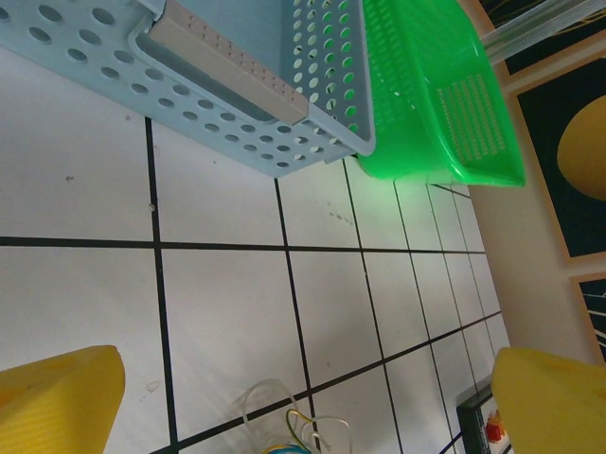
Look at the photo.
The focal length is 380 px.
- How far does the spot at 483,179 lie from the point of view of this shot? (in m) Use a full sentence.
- In camera coordinates, the spot at 483,179 has a depth of 0.361 metres.
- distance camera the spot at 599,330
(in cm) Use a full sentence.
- The distance between the lens and the spot at 599,330 is 58.9 centimetres.
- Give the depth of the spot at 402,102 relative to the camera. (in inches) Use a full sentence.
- The camera is separated from the spot at 402,102 by 12.7 inches.
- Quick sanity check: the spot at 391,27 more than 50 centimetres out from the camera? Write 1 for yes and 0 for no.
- 0
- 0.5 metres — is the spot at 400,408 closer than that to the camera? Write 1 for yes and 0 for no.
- 1
